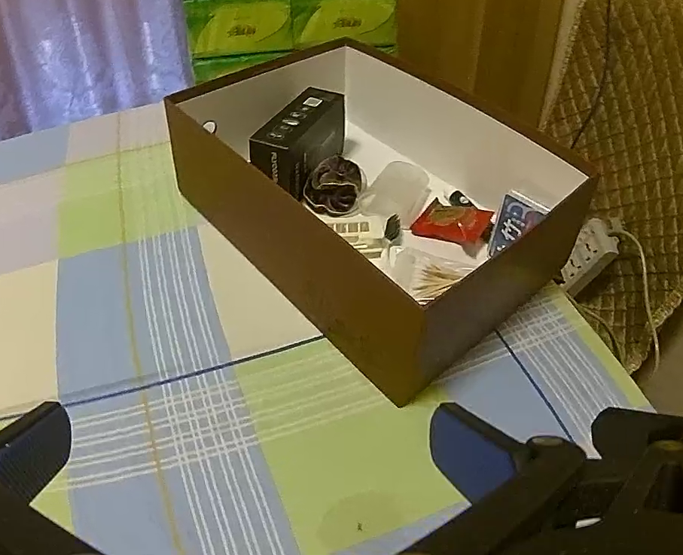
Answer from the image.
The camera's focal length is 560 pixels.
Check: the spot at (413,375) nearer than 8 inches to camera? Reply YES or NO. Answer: NO
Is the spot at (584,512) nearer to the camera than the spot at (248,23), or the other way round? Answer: the spot at (584,512)
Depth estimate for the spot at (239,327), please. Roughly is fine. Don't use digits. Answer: nineteen inches
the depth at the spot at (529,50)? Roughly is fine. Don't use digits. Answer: thirty-nine inches
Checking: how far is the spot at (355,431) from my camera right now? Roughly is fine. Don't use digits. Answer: sixteen inches
